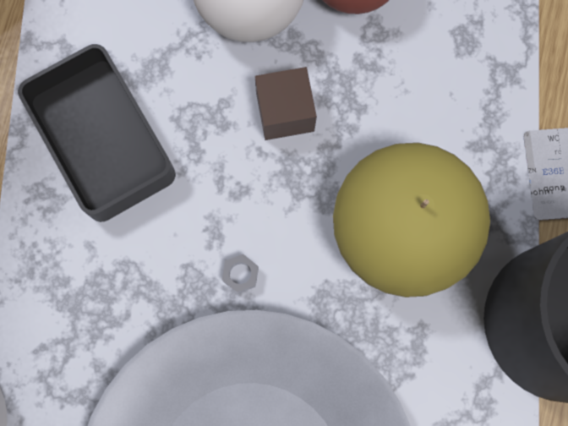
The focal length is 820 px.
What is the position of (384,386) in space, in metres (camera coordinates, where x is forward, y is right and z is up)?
(0.445, 0.054, -0.094)

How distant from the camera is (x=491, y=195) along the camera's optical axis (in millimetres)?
485

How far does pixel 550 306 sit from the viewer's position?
0.470 meters

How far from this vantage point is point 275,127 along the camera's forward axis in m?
0.467

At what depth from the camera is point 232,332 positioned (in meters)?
0.453

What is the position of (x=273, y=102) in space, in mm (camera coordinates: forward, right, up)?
(463, -6, 62)

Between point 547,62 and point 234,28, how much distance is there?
193mm

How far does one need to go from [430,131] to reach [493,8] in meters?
0.089

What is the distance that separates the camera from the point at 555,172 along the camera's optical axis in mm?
487

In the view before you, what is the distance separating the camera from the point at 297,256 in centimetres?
47.8

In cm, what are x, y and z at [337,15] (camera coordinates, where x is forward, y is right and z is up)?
(50.5, 3.3, 12.1)

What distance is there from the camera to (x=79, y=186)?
481 mm

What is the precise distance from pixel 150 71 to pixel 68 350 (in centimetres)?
17.2

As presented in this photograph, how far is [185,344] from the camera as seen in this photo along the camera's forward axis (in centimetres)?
45.1

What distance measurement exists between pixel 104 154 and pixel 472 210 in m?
0.216

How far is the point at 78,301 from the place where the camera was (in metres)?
0.472

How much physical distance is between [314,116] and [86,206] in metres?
0.139

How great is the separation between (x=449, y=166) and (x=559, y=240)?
6.5 cm
